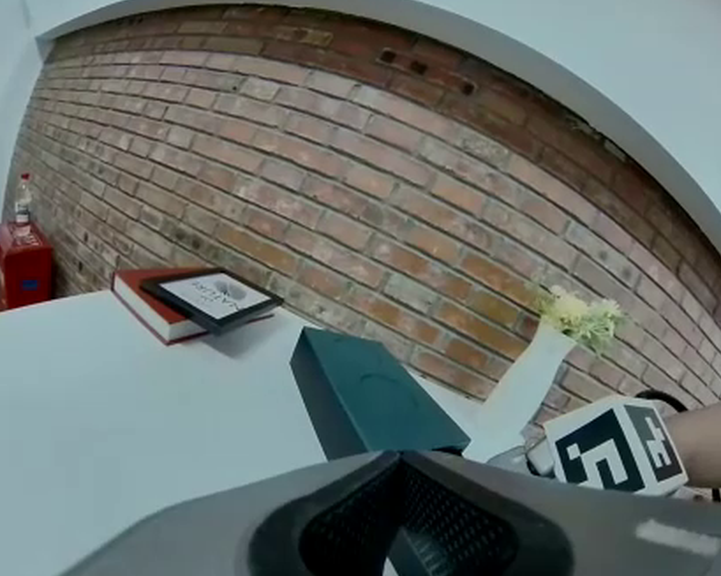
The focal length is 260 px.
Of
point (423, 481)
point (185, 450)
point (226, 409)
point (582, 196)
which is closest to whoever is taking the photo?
point (423, 481)

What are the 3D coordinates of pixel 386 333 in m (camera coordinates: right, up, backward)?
(0.058, -0.101, -0.579)

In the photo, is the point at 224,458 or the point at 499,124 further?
the point at 499,124

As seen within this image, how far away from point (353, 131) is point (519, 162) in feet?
1.182

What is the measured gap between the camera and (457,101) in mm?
504

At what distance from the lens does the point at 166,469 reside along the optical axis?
0.548 ft

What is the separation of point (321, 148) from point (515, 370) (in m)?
0.609

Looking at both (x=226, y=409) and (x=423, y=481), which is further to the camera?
(x=226, y=409)

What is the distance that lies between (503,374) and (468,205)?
38.8 cm

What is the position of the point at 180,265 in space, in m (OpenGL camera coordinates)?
(-0.485, 0.071, -0.668)

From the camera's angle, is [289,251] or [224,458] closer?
[224,458]

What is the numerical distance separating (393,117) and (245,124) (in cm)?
35.5

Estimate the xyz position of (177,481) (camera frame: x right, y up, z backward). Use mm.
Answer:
(-153, -149, -162)

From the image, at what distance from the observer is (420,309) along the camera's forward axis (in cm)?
56.0

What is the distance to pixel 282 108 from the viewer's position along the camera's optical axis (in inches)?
22.74

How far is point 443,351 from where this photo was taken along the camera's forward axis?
55.8cm

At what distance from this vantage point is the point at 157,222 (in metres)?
0.673

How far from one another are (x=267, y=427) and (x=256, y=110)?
2.254ft

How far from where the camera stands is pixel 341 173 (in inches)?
22.30

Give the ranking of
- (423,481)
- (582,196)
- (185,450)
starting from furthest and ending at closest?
(582,196)
(185,450)
(423,481)

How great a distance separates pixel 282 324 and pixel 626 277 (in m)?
0.797

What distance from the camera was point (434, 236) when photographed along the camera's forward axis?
1.777 ft

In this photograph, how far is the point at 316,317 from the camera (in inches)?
23.87
